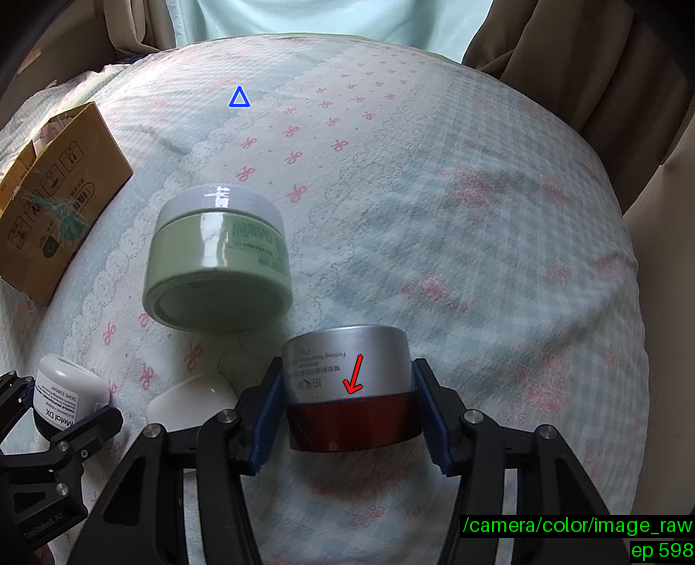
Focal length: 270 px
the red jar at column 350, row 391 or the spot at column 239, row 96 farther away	the spot at column 239, row 96
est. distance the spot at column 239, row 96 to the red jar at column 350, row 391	328 millimeters
